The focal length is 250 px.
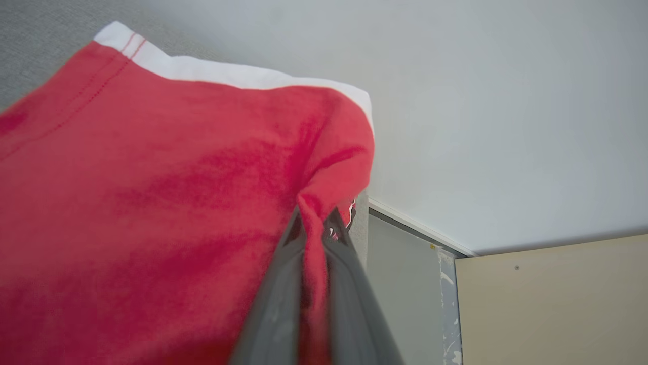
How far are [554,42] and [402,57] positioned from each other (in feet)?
0.592

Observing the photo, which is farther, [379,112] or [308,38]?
[379,112]

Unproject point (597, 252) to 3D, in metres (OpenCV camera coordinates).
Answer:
(0.614, 0.116, 0.526)

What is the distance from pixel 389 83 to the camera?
373 mm

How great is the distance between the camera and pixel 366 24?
311mm

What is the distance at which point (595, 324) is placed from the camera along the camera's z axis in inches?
18.38

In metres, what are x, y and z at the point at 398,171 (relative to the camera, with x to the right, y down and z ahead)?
(0.159, -0.064, 0.530)

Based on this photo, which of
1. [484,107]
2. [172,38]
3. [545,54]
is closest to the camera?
[172,38]

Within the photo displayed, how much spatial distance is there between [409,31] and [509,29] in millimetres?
117

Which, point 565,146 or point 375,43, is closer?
point 375,43

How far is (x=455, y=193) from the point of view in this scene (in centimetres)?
54.9

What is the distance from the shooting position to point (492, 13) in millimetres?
278

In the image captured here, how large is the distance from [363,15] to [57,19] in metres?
0.295

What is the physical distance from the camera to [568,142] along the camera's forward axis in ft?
1.263

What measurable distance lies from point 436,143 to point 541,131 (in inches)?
6.20

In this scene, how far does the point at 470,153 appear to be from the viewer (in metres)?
0.453

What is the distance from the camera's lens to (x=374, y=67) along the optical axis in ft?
1.169
